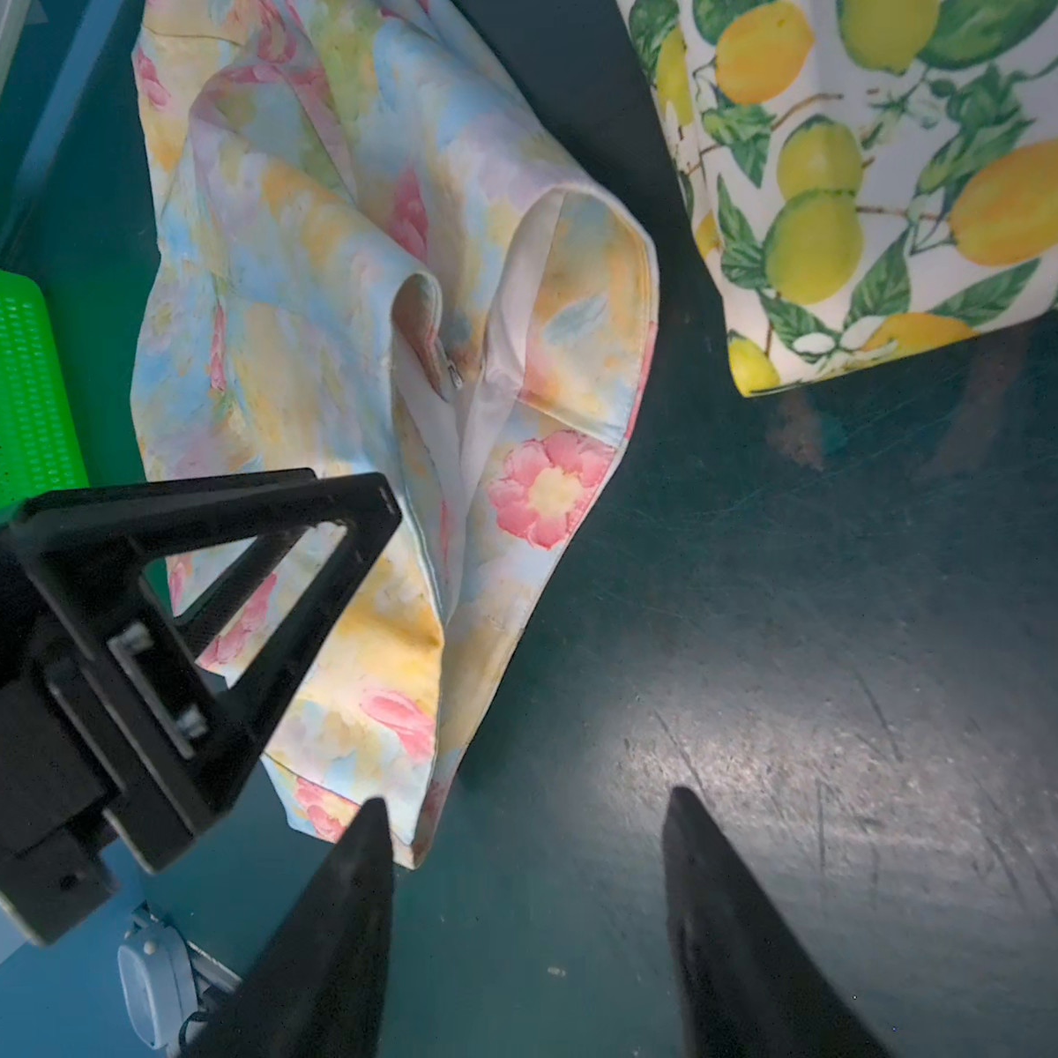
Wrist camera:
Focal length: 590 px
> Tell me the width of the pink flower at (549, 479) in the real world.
Approximately 3.6 centimetres.
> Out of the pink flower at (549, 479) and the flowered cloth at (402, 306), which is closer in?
Closer: the flowered cloth
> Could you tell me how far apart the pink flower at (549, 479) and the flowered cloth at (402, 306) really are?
Estimated: 8.3 centimetres.
